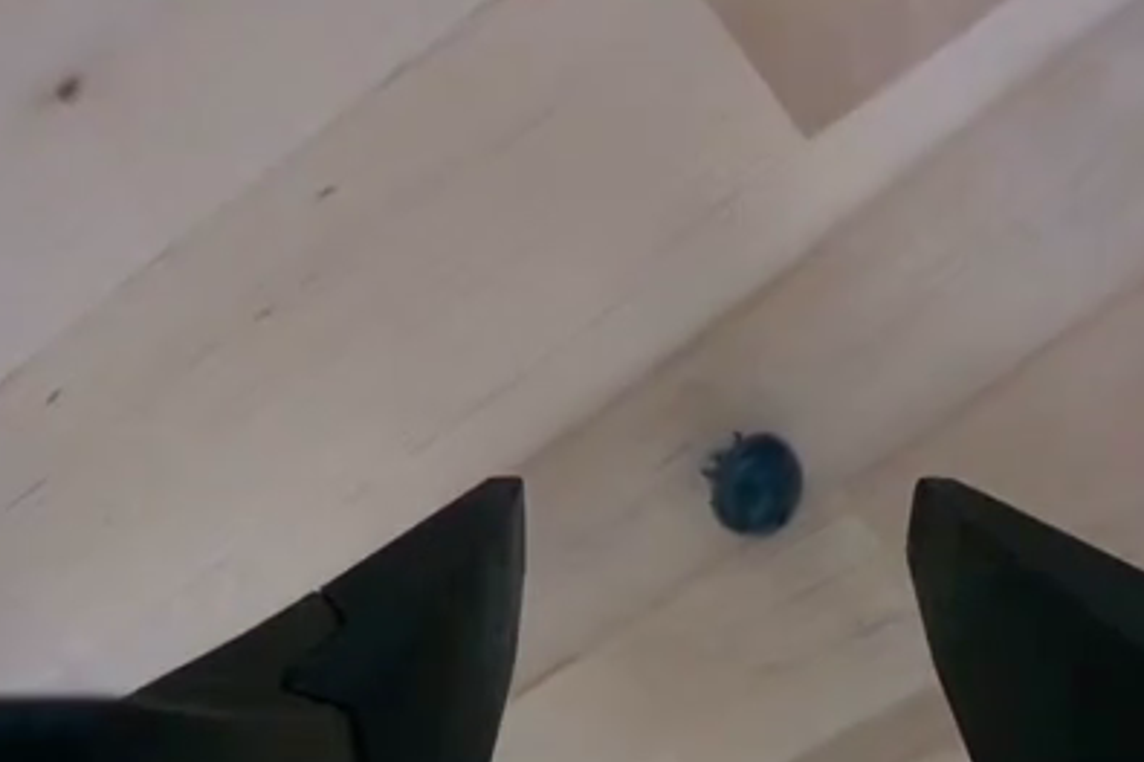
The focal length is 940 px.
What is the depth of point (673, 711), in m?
0.15
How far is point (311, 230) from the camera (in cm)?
15.3
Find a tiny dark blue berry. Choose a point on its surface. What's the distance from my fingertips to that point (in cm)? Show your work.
Where the fingertips would meet: at (696, 523), depth ≈ 11.0 cm
Tiny dark blue berry: at (754, 467), depth ≈ 14.4 cm
Ahead = object depth − fingertip depth = 14.4 − 11.0 = 3.4 cm
Right of the fingertips ≈ 1.2 cm
Down from the fingertips ≈ -0.2 cm
Distance = √(ahead² + right² + down²) = √(3.4² + 1.2² + (-0.2)²) = 3.6 cm
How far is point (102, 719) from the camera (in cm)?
3.5
